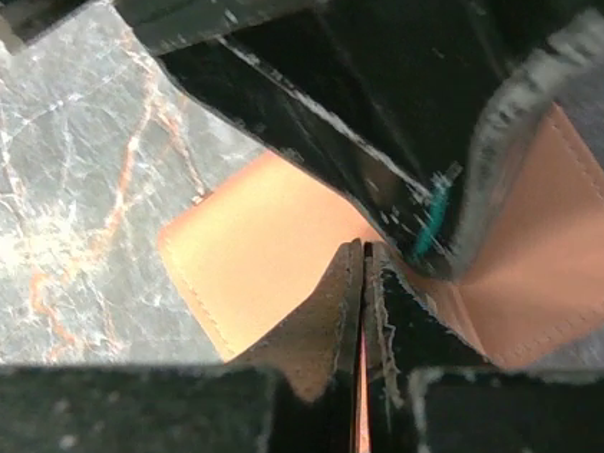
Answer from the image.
[INFO] the spot at pixel (504, 313) depth (from camera) (mm): 141
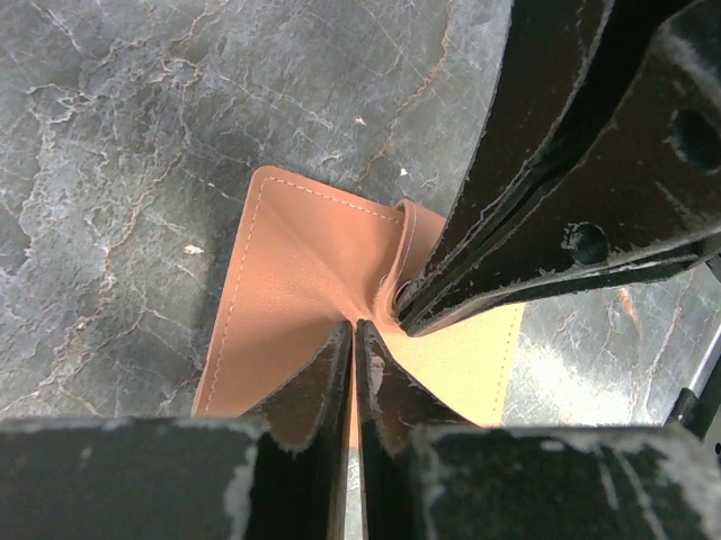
[INFO] the spot at pixel (142, 314) depth (from camera) (mm): 137
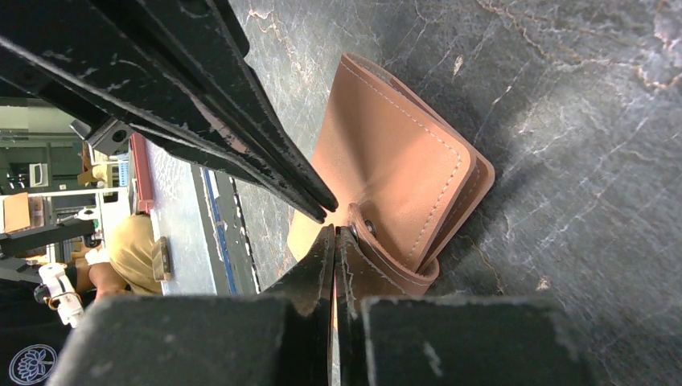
[INFO] the spot at pixel (173, 75) depth (from camera) (mm): 94
